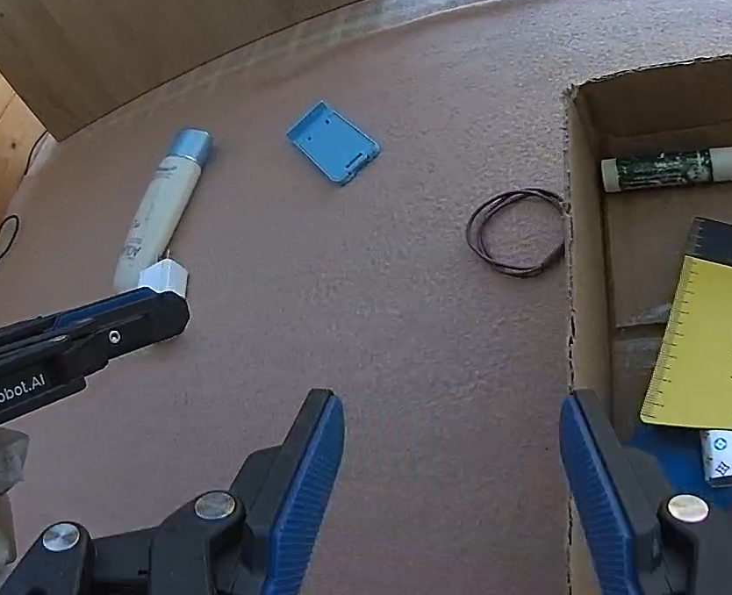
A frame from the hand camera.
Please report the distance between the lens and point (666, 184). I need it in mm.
roughly 212 mm
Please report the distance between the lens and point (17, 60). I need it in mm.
roughly 568 mm
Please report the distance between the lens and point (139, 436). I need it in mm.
roughly 328 mm
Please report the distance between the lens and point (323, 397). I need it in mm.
roughly 116 mm
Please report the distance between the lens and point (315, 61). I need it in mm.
roughly 414 mm
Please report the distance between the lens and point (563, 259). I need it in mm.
roughly 237 mm
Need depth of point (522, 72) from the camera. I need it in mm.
roughly 301 mm
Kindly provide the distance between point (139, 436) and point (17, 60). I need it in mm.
roughly 567 mm
